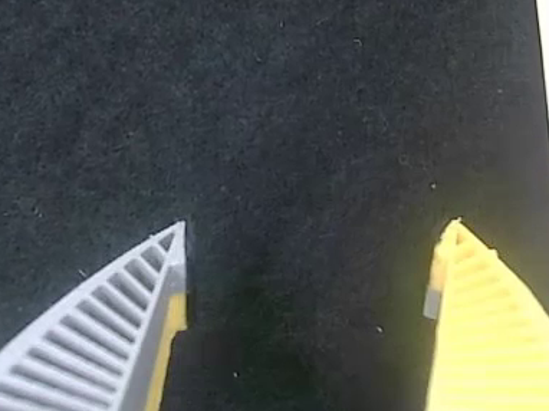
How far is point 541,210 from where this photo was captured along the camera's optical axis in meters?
0.166

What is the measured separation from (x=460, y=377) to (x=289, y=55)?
9.5 cm

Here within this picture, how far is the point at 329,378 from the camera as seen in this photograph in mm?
153

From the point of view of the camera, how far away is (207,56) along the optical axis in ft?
0.521

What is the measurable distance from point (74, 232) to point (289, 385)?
0.060m

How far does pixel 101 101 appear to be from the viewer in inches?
6.05

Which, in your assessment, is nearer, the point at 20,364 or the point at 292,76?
the point at 20,364

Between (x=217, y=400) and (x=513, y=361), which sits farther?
(x=217, y=400)

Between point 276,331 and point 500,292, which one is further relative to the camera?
point 276,331

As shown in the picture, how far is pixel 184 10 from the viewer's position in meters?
0.160

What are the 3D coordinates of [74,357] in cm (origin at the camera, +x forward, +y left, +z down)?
(9.4, 2.8, 2.1)

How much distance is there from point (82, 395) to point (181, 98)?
8.5 cm

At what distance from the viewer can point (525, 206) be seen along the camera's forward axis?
6.53 inches

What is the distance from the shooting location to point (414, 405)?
15.5 centimetres

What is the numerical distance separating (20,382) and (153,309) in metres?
0.023

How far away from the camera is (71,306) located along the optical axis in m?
0.103

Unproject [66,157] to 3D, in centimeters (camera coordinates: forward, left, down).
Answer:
(15.1, 4.8, -1.1)

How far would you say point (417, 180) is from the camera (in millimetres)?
162

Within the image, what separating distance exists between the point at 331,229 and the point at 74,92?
0.069m

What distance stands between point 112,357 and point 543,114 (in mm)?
128

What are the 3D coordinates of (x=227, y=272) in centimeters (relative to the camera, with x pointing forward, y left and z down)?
(15.3, 1.1, 1.5)
